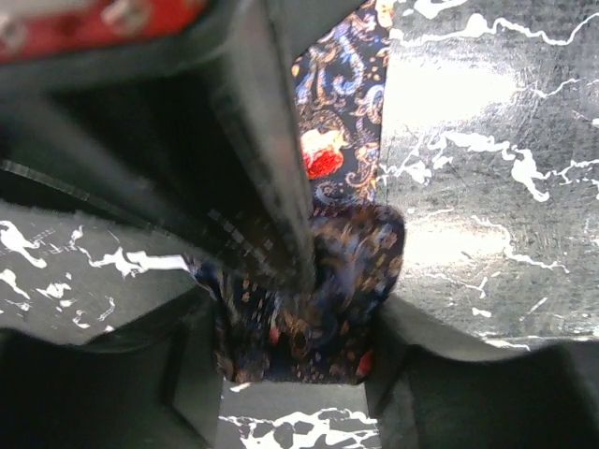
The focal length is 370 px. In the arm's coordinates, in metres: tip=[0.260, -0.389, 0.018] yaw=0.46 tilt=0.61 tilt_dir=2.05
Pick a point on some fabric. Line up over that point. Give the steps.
Fabric: at (275, 336)
Spot straight below the gripper: (296, 275)
Error right in the image ≈ -0.004 m
Error up in the image ≈ 0.000 m
Image right, in the arm's axes = (cos(yaw), sin(yaw)) = (cos(0.46), sin(0.46)) = (0.896, 0.444)
Image up, in the arm's axes = (-sin(yaw), cos(yaw)) = (-0.444, 0.896)
Move = error right · image right + error up · image up = -0.004 · (0.896, 0.444) + 0.000 · (-0.444, 0.896) = (-0.004, -0.002) m
Goal = tip + move = (0.260, -0.389) + (-0.004, -0.002) = (0.256, -0.391) m
Length of the move = √((-0.004)² + (-0.002)²) = 0.004 m
Lined up before the move (within 0.02 m)? 0.004 < 0.02, so yes
